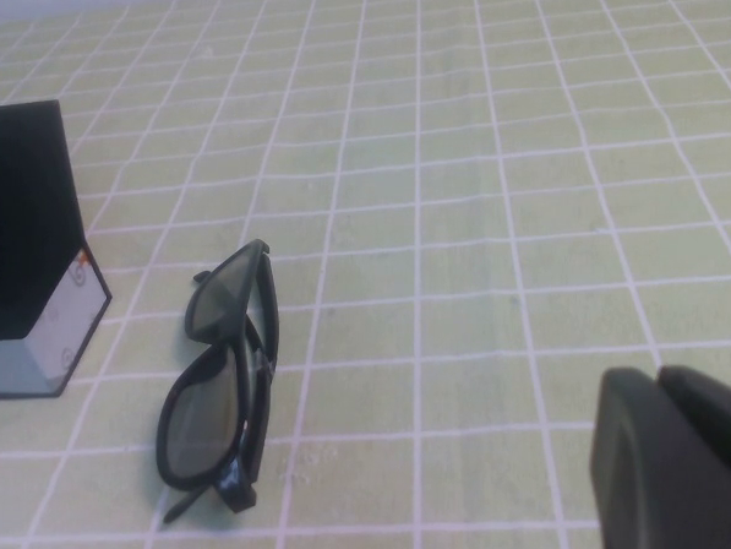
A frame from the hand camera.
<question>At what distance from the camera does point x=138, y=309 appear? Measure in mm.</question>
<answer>The depth of point x=138, y=309 is 362 mm.</answer>
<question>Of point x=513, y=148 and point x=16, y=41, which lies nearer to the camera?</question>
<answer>Between point x=513, y=148 and point x=16, y=41, the lens is nearest to point x=513, y=148.</answer>
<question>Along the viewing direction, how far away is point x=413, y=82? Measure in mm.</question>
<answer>The scene depth at point x=413, y=82 is 516 mm.</answer>
